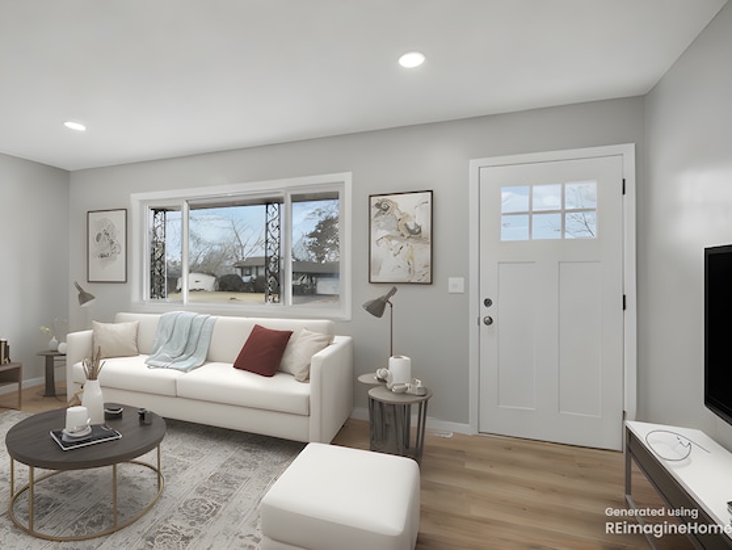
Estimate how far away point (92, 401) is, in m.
2.203
